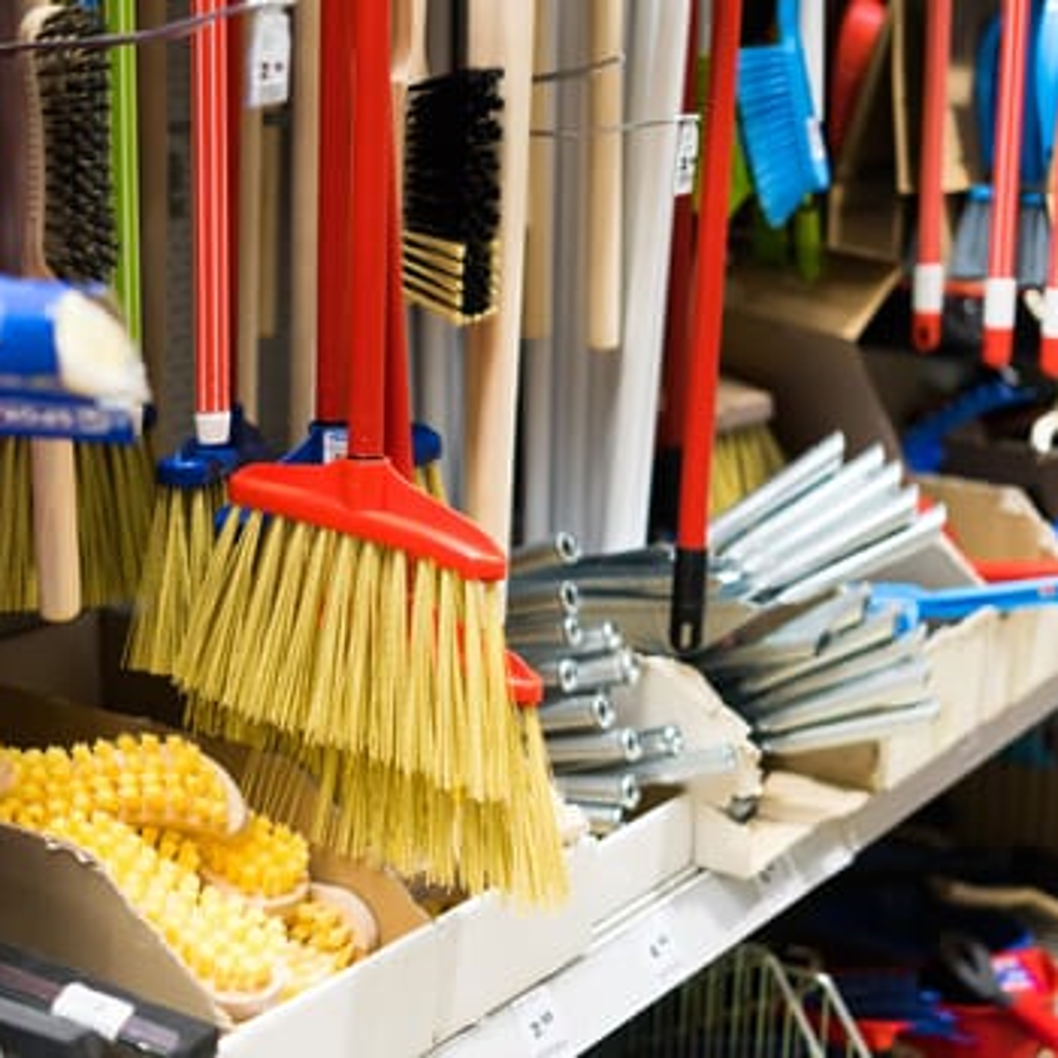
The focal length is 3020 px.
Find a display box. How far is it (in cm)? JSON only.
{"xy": [43, 869], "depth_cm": 181.4}
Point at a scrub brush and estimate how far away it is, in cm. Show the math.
Pixel: (185, 914)
Edge pixels: (68, 814), (279, 993)
Span in pixels = √((279 - 68)² + (993 - 814)²) = 277 px
Real span ≈ 16.9 cm
Depth = focal length × real span / span in pixels = 3020 × 16.9 / 277 = 184.3 cm
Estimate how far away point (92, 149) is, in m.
1.861
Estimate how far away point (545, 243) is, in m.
2.262
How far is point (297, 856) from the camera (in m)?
1.952
